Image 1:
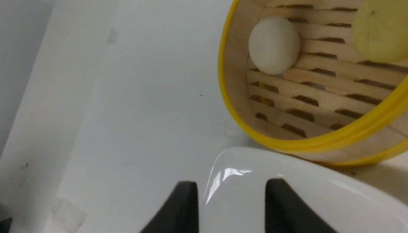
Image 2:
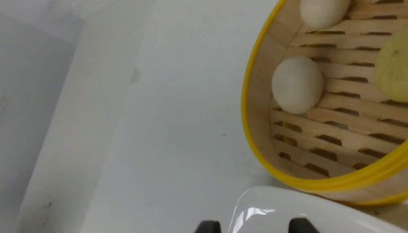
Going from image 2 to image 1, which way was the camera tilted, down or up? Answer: down
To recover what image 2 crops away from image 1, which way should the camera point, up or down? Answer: down
